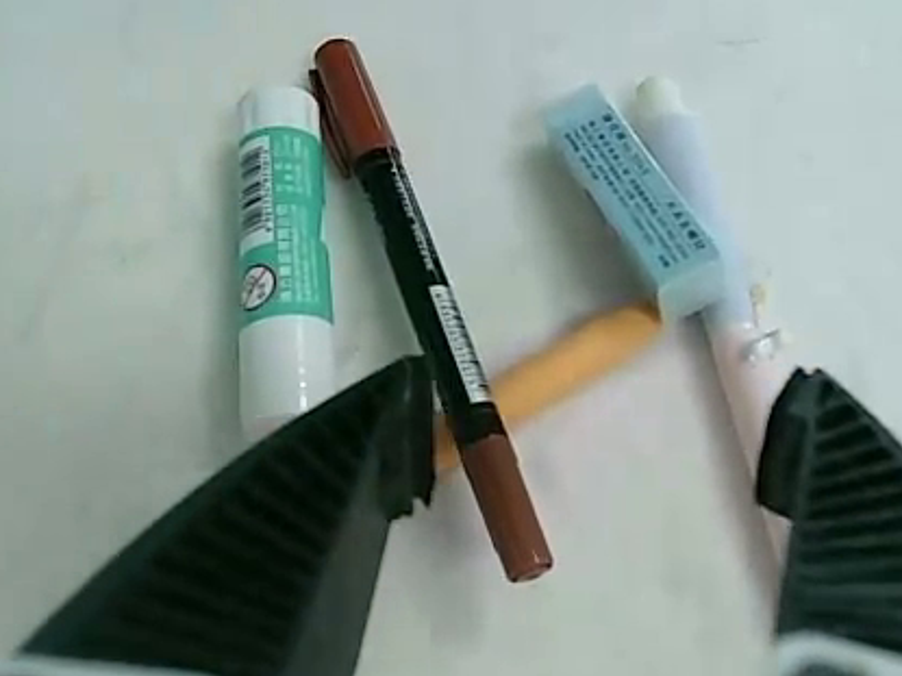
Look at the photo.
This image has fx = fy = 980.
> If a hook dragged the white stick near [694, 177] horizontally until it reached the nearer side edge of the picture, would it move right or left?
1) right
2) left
1
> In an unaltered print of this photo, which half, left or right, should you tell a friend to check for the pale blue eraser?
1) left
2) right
2
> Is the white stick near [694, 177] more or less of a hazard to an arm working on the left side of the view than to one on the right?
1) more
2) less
2
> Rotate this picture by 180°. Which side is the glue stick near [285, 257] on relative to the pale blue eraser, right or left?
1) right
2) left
1
